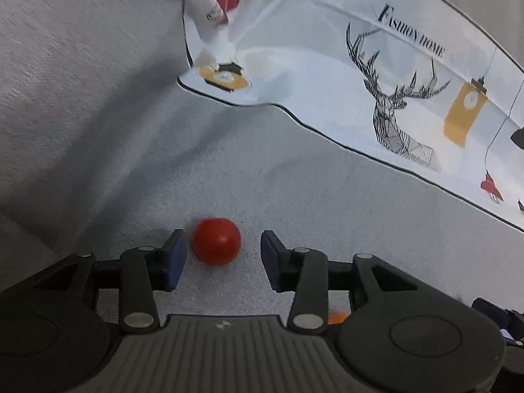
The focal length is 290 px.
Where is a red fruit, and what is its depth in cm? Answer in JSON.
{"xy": [216, 240], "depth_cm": 17.3}
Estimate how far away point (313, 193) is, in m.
0.242
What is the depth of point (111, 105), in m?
0.136
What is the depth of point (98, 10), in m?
0.114
